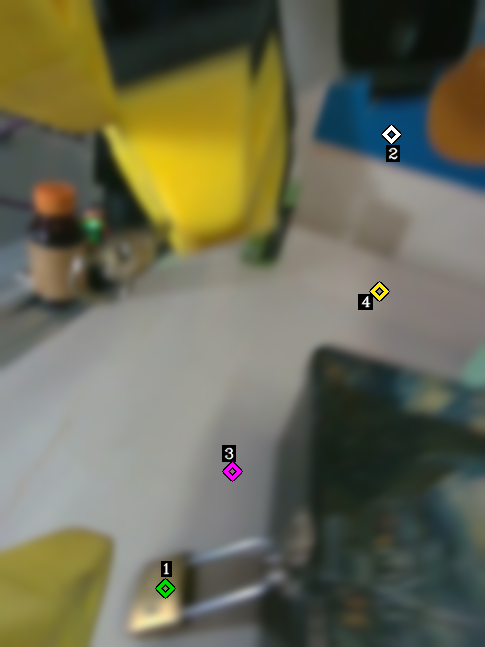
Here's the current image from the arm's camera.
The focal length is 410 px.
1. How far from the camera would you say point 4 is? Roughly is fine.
Somewhere near 546 mm.
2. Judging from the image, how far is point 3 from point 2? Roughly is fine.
approx 565 mm
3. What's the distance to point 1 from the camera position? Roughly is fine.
About 176 mm from the camera.
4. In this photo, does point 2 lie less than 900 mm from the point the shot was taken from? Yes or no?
yes
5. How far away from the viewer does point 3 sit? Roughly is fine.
Depth: 259 mm.
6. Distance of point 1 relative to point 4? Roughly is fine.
Estimated: 458 mm.
